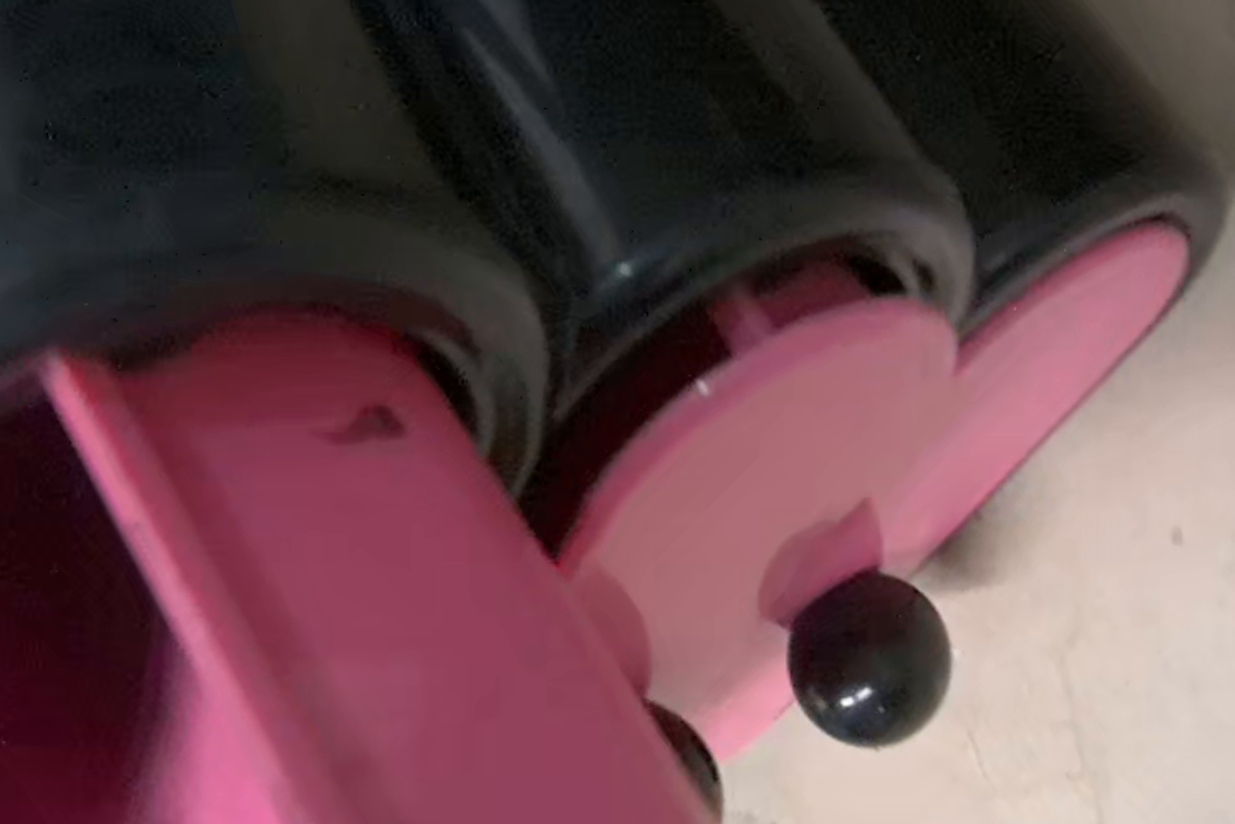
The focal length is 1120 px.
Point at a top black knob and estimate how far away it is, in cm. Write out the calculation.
Location: (864, 637)
Opposite edges: (803, 707), (938, 617)
Span in pixels = √((938 − 803)² + (707 − 617)²) = 162 px
Physical span ≈ 2.9 cm
Distance = focal length × physical span ÷ span in pixels = 1120 × 2.9 ÷ 162 = 20.0 cm
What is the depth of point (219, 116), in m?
0.081
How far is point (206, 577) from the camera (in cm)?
7.6
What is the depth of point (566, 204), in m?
0.107
